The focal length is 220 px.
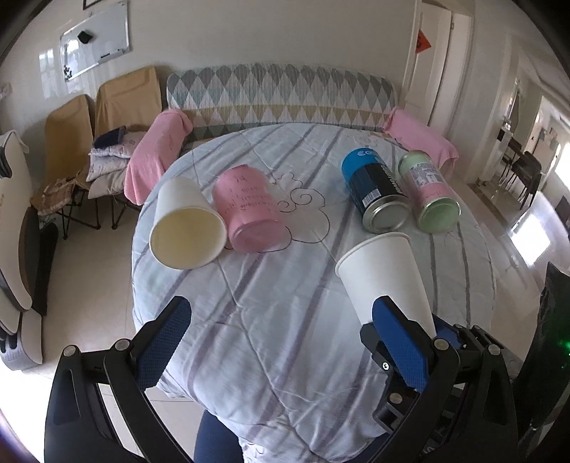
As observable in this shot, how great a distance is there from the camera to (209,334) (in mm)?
161

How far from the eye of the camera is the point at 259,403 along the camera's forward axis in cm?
12.9

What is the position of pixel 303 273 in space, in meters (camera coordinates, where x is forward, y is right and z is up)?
(0.206, 0.023, -0.037)

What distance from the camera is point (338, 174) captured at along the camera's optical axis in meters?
0.323

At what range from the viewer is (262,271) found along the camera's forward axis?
0.676ft

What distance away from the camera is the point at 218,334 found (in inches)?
6.36

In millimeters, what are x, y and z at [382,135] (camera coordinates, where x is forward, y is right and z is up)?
(1308, 720, 697)

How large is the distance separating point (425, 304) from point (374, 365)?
0.214ft

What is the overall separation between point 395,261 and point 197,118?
1.275m

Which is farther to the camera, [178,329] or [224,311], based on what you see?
[224,311]

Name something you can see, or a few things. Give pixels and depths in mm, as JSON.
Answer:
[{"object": "green-pink canister", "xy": [431, 192], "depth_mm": 223}, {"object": "blue can", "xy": [378, 192], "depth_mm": 216}, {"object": "pink cup", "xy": [249, 210], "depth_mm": 189}, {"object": "striped cloth", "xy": [285, 285], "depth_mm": 197}, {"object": "sofa", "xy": [278, 93], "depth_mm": 1096}]

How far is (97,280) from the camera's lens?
2.959ft

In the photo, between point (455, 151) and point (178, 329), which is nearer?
point (178, 329)

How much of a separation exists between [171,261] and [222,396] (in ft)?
0.417

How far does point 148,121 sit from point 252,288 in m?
1.380

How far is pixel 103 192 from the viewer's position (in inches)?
33.99

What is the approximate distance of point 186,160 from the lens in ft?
1.104

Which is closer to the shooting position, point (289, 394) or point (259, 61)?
point (289, 394)
